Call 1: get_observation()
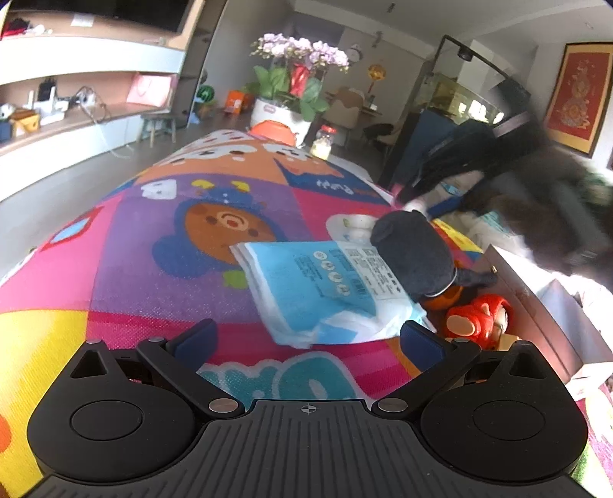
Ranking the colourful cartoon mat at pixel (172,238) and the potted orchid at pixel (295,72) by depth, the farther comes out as the potted orchid.
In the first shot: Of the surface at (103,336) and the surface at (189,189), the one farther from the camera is the surface at (189,189).
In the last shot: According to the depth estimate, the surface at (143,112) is 1.640 metres from the camera.
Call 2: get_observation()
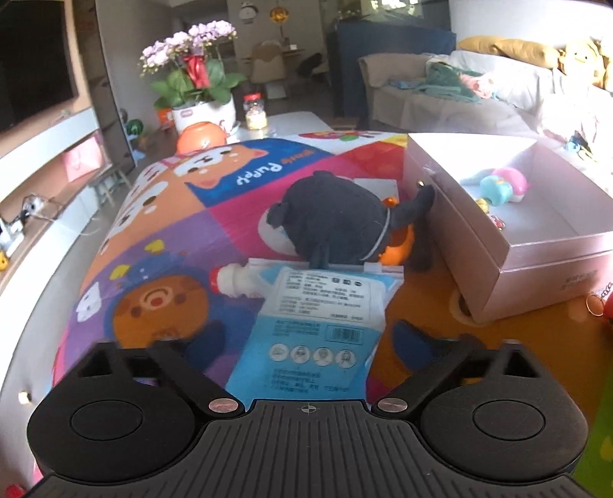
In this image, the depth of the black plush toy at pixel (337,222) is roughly 0.190 metres.
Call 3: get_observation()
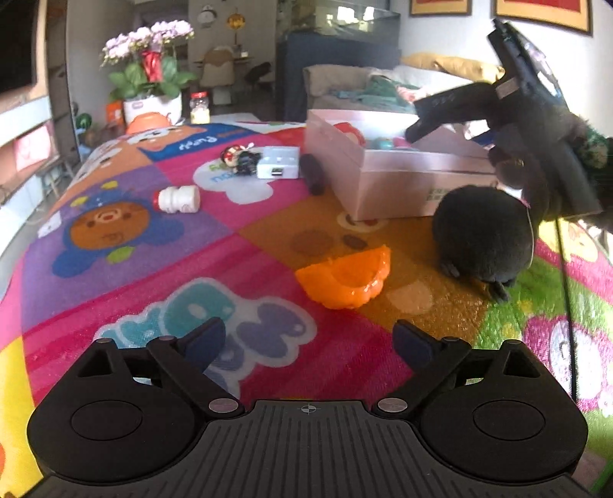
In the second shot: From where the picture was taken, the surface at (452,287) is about 0.198 metres away.
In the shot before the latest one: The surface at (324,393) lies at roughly 0.115 metres from the camera.
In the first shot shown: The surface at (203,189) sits 0.269 metres from the camera.
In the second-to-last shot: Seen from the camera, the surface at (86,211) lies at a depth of 1.532 metres.
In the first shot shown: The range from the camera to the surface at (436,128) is 1.827 metres.
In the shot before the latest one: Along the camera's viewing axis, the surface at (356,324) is 0.136 metres out.
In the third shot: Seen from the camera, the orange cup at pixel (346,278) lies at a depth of 0.162 metres.
